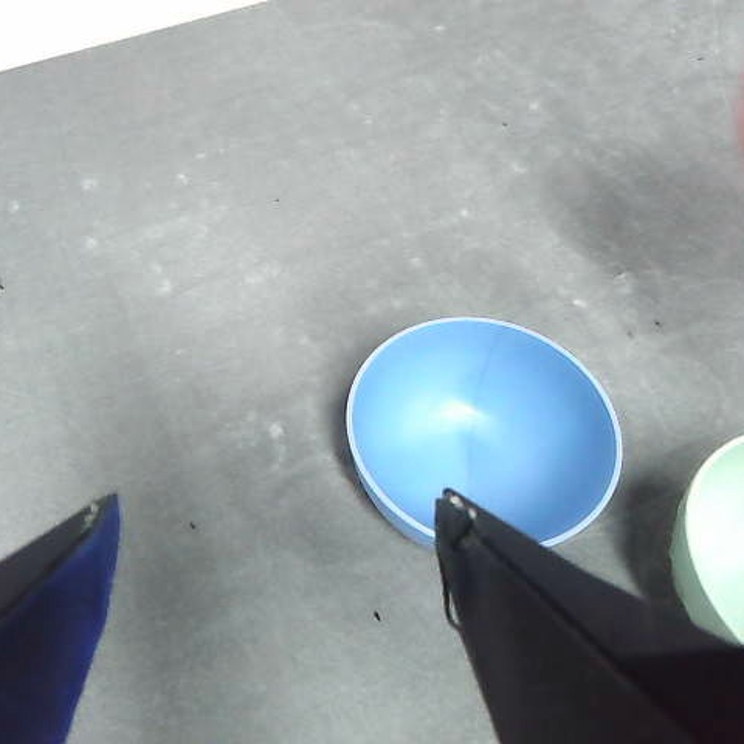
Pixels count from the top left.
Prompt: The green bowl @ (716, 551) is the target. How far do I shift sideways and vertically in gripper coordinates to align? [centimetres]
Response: Move the gripper 26.1 centimetres to the right and 17.5 centimetres down.

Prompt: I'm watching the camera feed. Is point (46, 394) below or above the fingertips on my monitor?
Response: Point (46, 394) appears above the fingertips in the picture.

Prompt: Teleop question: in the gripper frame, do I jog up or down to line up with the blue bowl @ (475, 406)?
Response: In the gripper frame, pointing straight at the blue bowl @ (475, 406) requires the gripper to move down.

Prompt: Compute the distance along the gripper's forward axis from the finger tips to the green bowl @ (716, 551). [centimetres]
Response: Estimated 24.3 centimetres.

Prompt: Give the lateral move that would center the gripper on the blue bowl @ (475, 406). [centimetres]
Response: 13.0 centimetres to the right, roughly.

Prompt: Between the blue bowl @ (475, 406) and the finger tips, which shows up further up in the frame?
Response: The blue bowl @ (475, 406) is further up in the frame.

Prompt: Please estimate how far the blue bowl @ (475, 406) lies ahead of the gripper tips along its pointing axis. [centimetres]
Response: Approx. 31.3 centimetres.

